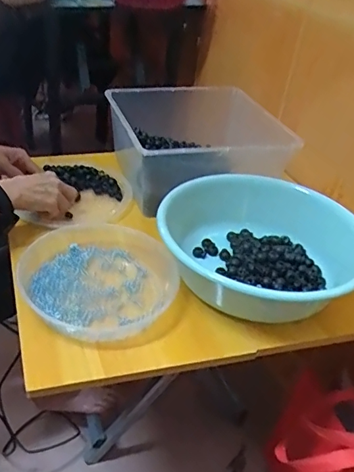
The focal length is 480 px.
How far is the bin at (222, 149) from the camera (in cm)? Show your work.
Edges: (114, 146), (302, 146)
Physical span ≈ 33.9 cm
Span in the image = 302 - 114 = 188 px
Distance = focal length × physical span / span in the image = 480 × 33.9 / 188 = 86.6 cm
